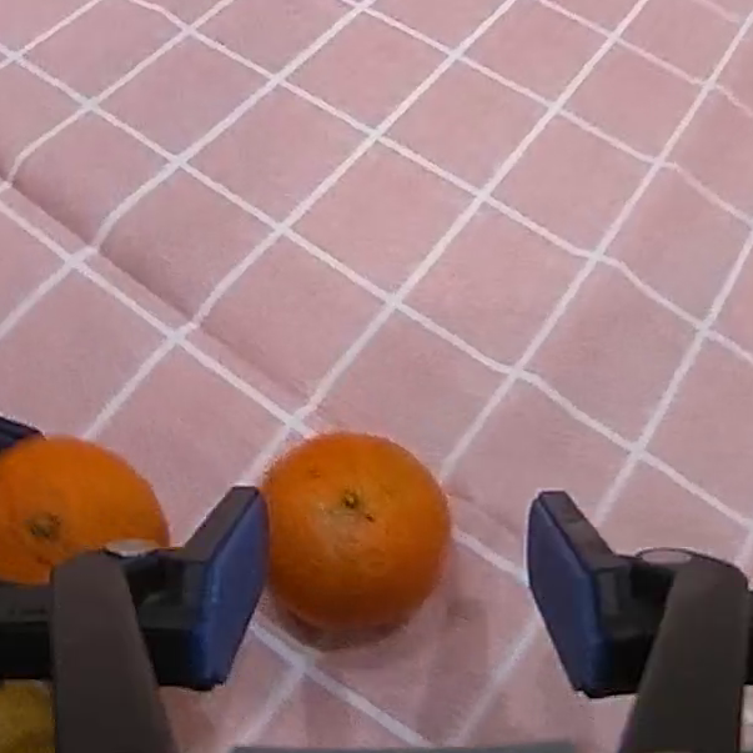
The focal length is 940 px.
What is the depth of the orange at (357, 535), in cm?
19.5
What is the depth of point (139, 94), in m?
0.282
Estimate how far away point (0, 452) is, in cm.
17.7
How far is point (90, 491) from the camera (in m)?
0.167
